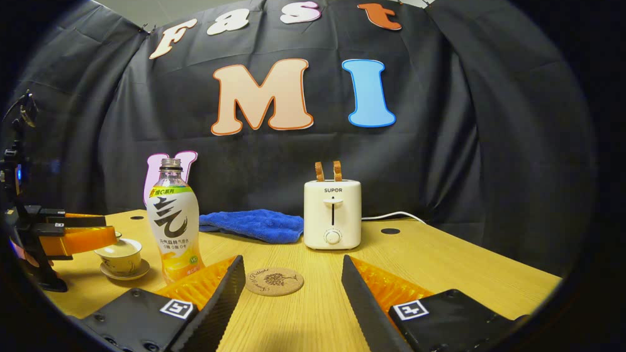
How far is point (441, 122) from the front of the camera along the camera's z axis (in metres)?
0.750

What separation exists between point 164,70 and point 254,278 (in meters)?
1.219

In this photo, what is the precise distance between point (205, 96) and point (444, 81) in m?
1.126

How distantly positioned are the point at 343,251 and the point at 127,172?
1117mm

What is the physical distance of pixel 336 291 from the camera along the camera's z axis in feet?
0.842

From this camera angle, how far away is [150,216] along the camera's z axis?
176mm

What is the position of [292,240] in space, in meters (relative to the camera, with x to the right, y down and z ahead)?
(-0.050, 0.188, 0.494)

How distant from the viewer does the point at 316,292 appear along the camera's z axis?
255 millimetres

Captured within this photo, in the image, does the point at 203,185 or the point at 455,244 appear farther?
the point at 203,185

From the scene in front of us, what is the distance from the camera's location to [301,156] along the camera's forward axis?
75.9 cm

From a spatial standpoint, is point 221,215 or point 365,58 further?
point 365,58

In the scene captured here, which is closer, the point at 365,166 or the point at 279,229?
the point at 279,229

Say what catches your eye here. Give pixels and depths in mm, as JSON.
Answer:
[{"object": "round cork coaster", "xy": [275, 281], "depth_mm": 281}]

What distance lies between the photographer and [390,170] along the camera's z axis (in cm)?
74.6

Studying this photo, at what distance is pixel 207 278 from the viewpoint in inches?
3.91

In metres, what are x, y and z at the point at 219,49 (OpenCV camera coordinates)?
(-0.444, -0.699, 0.725)

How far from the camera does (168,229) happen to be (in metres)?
0.181

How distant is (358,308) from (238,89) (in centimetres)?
84.9
